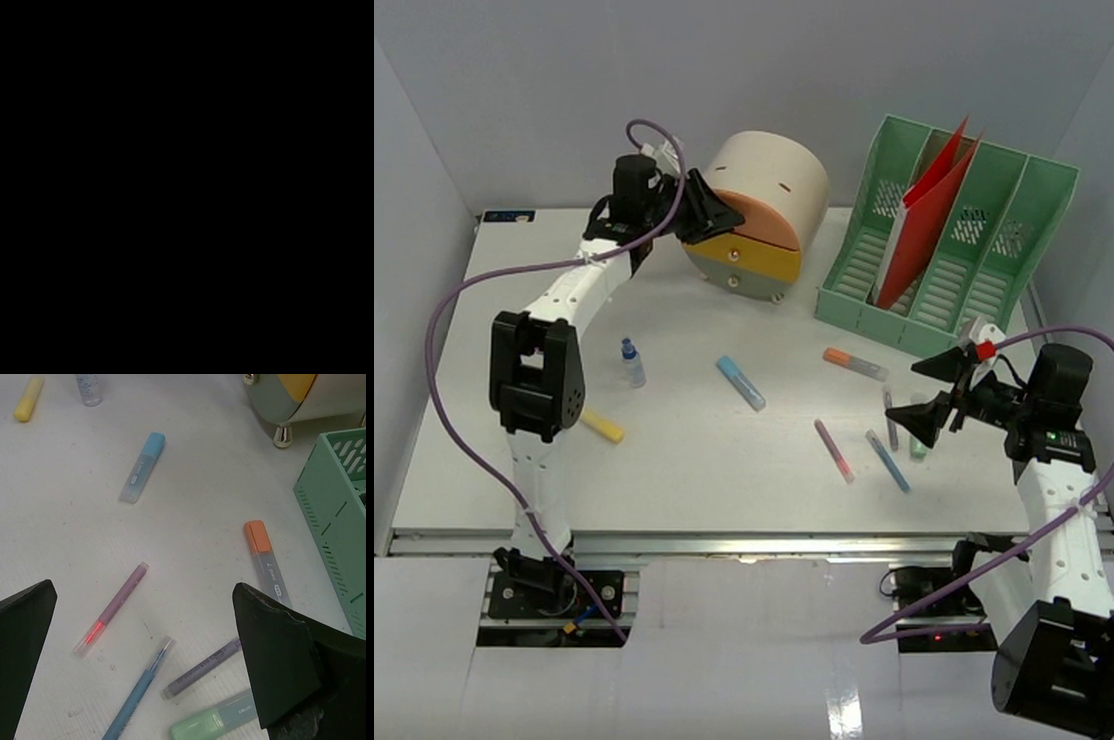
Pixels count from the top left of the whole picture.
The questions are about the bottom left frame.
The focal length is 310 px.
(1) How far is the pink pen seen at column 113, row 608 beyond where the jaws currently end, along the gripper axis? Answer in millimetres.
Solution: 81 millimetres.
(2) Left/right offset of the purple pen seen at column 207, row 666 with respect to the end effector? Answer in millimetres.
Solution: Right: 55 millimetres.
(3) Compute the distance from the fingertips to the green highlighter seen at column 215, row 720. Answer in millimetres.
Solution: 180 millimetres.
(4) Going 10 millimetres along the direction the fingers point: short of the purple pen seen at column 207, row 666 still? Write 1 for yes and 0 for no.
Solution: 1
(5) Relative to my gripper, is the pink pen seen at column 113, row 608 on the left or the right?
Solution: Left.
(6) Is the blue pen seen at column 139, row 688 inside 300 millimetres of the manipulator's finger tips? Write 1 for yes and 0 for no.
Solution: 1
